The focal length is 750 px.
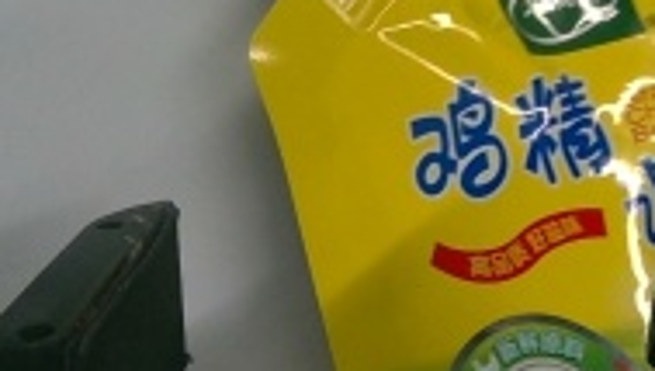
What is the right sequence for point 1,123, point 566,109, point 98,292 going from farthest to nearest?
point 566,109
point 1,123
point 98,292

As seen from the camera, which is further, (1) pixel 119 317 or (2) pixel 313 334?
(2) pixel 313 334

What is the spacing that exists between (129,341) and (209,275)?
0.170 ft

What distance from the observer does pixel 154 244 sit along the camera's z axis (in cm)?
8.8

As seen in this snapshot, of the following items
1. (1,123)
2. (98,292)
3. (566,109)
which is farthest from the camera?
(566,109)

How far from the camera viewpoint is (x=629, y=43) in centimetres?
16.0

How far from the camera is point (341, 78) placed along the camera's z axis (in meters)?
0.134

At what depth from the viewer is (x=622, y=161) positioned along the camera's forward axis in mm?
150

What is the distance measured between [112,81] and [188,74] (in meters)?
0.014

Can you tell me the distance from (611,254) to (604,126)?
0.088 feet

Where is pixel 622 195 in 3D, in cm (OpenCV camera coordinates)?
(5.9, 0.2, 14.7)

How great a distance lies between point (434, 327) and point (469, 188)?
0.027 metres

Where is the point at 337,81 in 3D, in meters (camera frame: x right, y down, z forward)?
(0.002, -0.018, 0.133)

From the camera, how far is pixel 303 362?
0.132m

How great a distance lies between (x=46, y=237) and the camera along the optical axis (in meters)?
0.125

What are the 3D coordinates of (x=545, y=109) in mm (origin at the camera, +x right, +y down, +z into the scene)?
(44, -15, 149)

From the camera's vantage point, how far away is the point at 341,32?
0.446 feet

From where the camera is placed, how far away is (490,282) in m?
0.133

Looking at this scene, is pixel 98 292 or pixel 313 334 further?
pixel 313 334

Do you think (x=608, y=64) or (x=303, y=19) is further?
(x=608, y=64)

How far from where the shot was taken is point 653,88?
15.7 centimetres

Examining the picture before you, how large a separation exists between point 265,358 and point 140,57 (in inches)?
2.34
